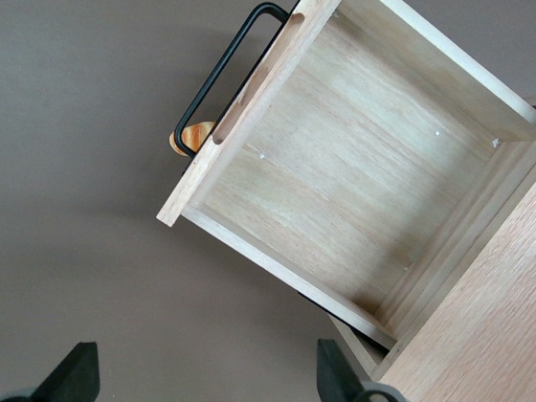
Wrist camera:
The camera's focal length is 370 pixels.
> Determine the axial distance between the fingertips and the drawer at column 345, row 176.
~286 mm
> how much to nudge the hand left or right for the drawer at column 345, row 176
147 mm right
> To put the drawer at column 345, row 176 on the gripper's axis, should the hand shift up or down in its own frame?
up
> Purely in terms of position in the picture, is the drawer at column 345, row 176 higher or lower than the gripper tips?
higher
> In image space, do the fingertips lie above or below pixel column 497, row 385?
above
